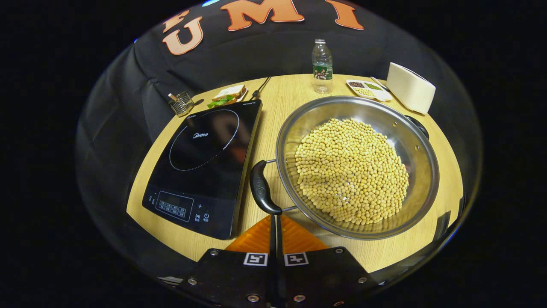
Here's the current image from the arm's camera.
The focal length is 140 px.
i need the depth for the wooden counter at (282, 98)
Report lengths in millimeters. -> 405 millimeters.
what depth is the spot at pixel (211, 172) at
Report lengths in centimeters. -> 20.7 centimeters.
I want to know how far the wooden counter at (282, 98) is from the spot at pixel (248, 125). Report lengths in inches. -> 8.6 inches.
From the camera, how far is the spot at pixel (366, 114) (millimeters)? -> 229 millimeters.
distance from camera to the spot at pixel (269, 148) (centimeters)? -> 28.0 centimeters.
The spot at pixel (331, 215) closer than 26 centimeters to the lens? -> Yep.
